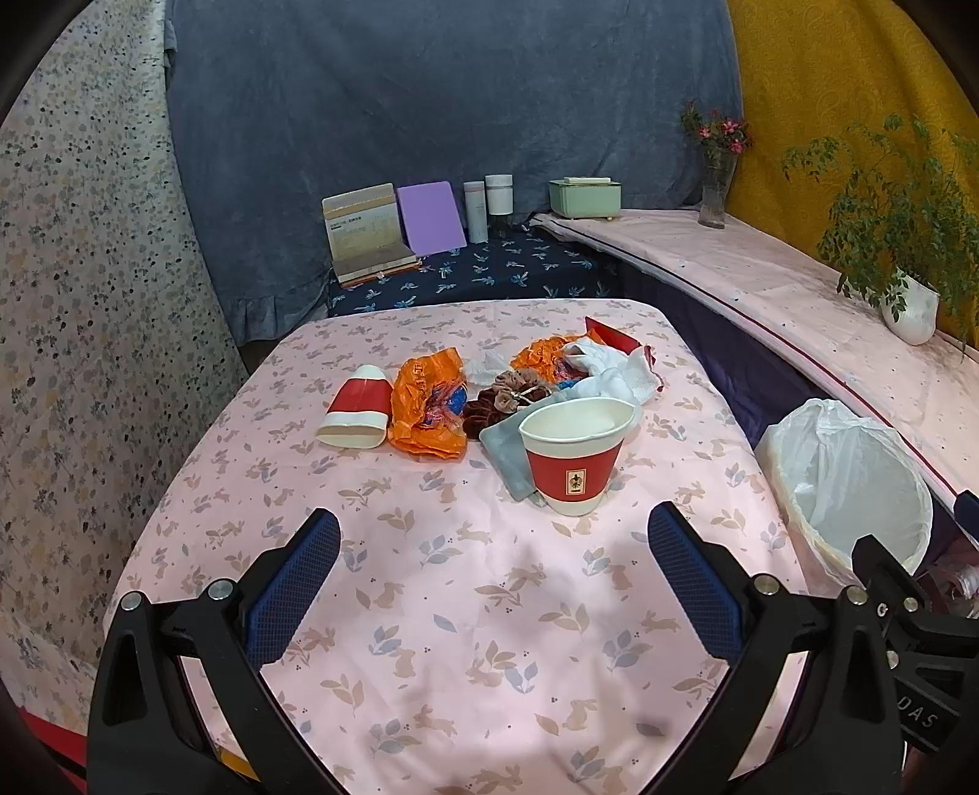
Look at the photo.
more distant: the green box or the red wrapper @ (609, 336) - the green box
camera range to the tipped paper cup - 0.367 m
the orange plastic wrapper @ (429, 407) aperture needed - 0.080 m
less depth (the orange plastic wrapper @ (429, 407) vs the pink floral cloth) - the pink floral cloth
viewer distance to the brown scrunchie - 0.365 m
